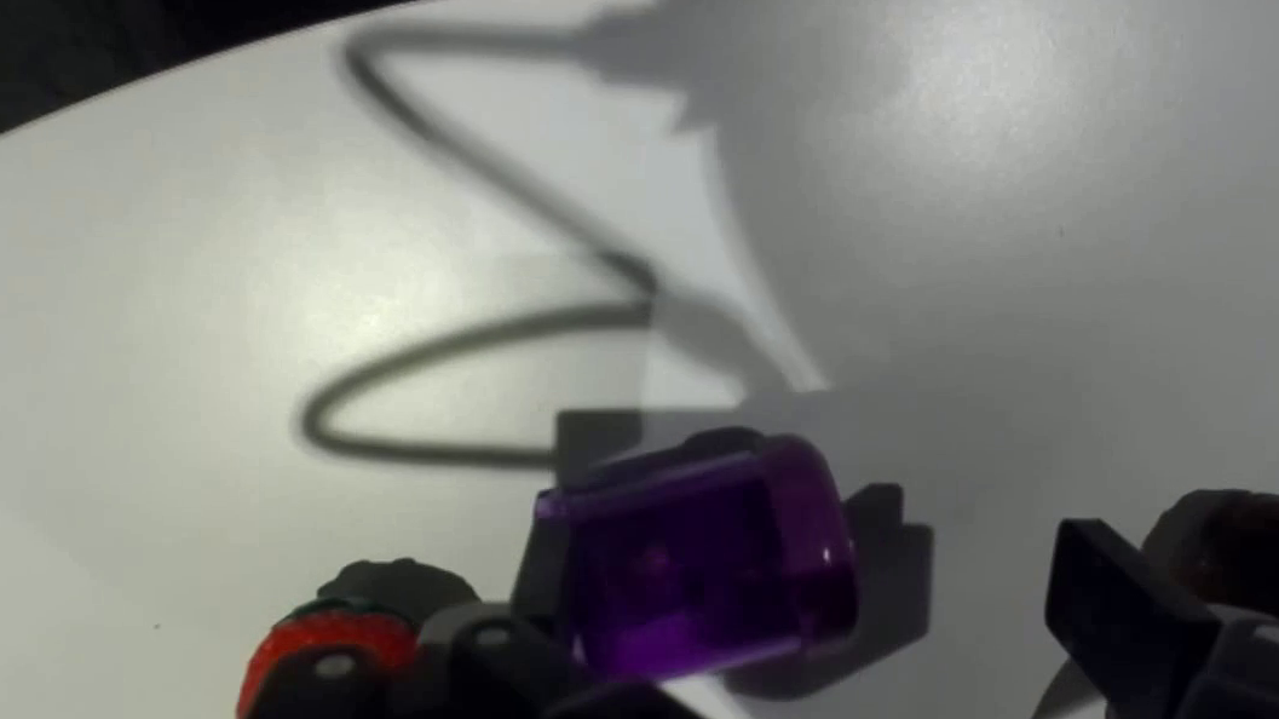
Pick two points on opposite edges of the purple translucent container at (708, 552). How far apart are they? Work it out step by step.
Real size ≈ 4.1 cm
Edge pixels: (678, 456), (723, 667)
Size in the image = √((723 − 678)² + (667 − 456)²) = 216 px
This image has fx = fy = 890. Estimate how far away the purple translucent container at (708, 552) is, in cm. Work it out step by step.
Depth = focal length × real size ÷ size in the image = 890 × 4.1 ÷ 216 = 16.9 cm
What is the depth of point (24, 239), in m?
0.189
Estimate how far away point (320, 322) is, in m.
0.195
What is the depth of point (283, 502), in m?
0.205
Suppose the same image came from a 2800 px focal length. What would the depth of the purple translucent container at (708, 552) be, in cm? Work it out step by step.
Depth = focal length × real size ÷ size in the image = 2800 × 4.1 ÷ 216 = 53.1 cm
